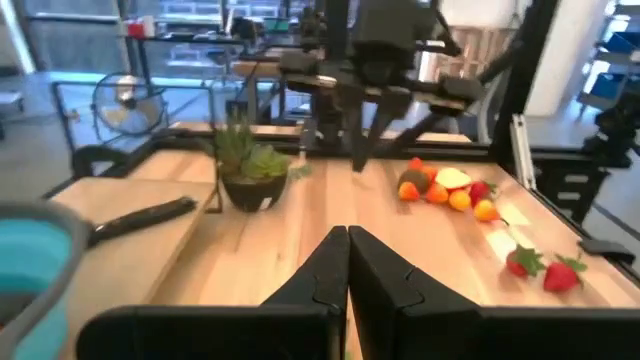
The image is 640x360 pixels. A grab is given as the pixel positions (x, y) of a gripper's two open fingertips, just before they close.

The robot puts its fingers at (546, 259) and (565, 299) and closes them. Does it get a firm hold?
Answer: Yes

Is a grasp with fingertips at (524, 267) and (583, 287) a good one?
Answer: No

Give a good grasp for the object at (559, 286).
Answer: [[505, 270], [585, 281]]

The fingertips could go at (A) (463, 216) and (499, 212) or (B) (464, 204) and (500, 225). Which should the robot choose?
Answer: A

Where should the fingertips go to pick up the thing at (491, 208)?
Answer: [[462, 217], [511, 214]]

